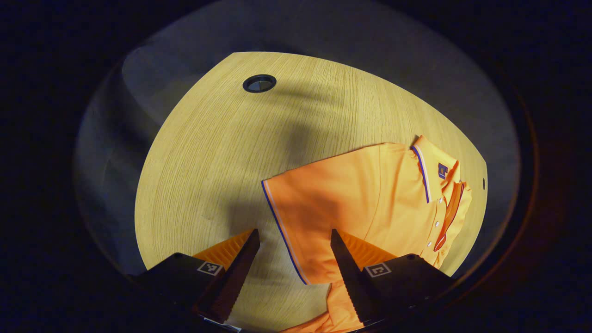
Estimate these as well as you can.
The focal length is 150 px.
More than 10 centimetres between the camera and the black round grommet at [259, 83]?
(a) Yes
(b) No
a
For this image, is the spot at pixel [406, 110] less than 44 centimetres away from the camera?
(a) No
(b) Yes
b
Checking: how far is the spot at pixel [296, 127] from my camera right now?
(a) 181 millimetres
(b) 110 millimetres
a
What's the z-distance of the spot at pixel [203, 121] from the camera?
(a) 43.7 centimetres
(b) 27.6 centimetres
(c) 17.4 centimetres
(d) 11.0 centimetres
c
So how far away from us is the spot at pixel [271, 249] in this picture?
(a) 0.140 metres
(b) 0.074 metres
a
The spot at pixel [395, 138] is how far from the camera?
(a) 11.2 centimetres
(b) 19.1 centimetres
b
